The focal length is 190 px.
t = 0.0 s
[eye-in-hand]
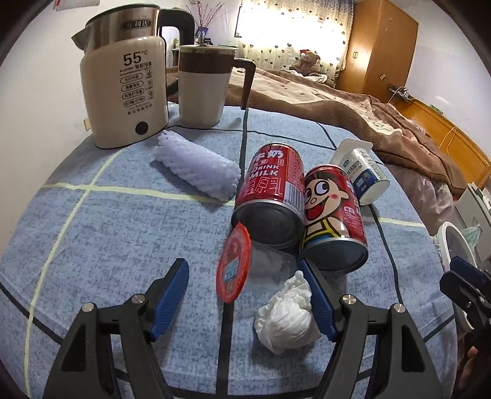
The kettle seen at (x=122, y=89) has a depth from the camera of 17.0cm.
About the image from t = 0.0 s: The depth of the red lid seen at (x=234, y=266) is 9.9cm.
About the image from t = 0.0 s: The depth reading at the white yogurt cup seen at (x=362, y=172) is 17.2cm.
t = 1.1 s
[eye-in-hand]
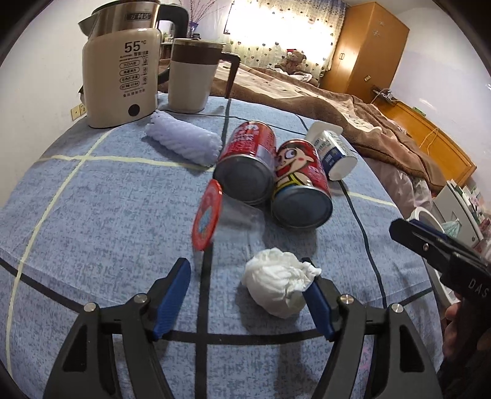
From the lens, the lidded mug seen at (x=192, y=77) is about 23.9cm away.
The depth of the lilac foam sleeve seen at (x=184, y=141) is 18.2cm.
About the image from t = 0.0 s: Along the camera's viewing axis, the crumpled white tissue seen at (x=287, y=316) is 8.1cm out.
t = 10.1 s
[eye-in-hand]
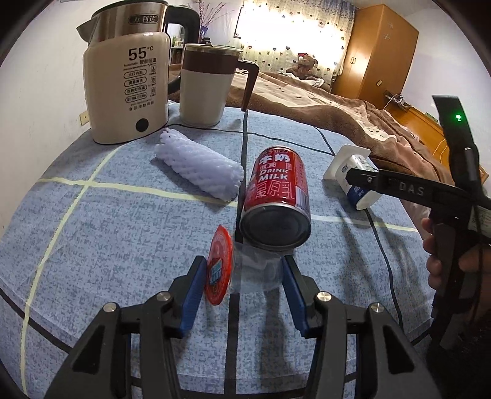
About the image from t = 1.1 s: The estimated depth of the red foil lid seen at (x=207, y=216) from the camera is 11.6cm.
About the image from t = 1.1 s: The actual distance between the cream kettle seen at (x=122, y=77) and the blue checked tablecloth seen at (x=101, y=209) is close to 20.4cm.
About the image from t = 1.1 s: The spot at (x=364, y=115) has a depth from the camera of 122.9cm.
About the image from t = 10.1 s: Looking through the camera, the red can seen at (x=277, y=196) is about 11.9cm away.
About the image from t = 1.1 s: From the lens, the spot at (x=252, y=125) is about 17.6cm away.
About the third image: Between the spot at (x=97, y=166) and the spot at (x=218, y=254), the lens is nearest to the spot at (x=218, y=254).
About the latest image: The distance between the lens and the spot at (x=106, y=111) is 17.8cm.
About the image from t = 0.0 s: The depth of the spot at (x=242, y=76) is 99.6cm.
